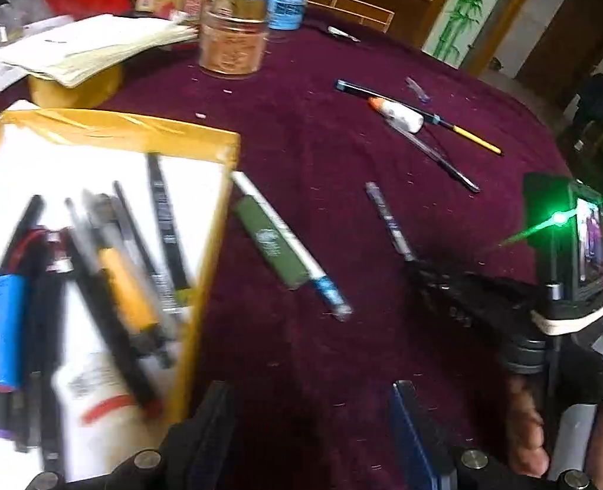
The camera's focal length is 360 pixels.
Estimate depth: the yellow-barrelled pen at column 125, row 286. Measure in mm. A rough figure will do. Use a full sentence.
In this image, the depth of the yellow-barrelled pen at column 125, row 286 is roughly 195 millimetres.
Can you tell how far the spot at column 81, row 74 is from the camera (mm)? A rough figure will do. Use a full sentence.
The spot at column 81, row 74 has a depth from the camera of 265 millimetres.
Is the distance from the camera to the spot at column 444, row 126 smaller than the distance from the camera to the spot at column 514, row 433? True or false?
False.
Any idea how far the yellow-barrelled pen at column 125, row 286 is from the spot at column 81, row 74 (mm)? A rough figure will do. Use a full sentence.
The real-world distance between the yellow-barrelled pen at column 125, row 286 and the spot at column 81, row 74 is approximately 223 millimetres.
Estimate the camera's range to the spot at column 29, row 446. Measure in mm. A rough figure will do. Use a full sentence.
The spot at column 29, row 446 has a depth from the camera of 129 millimetres.
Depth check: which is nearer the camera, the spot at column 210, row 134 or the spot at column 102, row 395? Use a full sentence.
Comparing how far the spot at column 210, row 134 and the spot at column 102, row 395 are from the camera, the nearer is the spot at column 102, row 395.
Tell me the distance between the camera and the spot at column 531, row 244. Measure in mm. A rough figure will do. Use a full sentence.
The estimated depth of the spot at column 531, row 244 from the camera is 156 millimetres.
